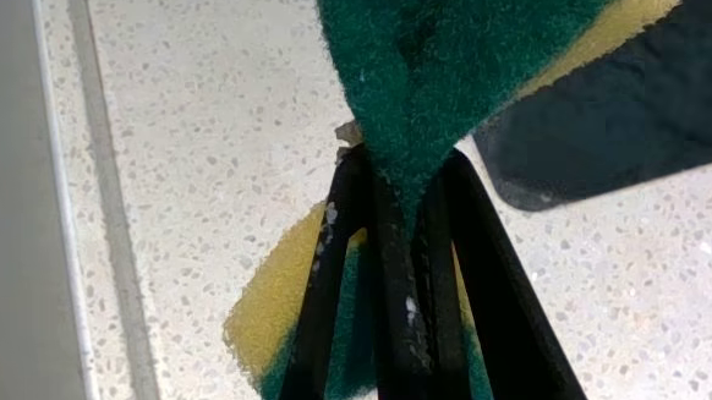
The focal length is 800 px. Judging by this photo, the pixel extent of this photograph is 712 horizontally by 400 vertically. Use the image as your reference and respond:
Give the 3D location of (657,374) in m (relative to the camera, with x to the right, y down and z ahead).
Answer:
(0.114, 0.066, 0.304)

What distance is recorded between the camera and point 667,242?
1.080 feet

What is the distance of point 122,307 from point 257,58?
0.135 metres

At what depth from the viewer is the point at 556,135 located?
0.359 meters

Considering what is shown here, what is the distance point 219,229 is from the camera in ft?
1.094

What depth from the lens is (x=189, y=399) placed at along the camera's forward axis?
30.2 cm

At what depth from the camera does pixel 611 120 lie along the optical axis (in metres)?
0.366

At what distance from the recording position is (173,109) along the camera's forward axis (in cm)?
36.3

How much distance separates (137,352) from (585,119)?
0.719 feet

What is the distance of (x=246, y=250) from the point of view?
0.328m

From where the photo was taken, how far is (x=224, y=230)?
33.3 centimetres

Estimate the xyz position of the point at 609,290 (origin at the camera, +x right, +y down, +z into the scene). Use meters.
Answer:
(0.101, 0.036, 0.320)

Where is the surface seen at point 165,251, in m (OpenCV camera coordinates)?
(-0.080, 0.022, 0.330)

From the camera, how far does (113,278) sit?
315mm

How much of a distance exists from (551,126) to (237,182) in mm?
142
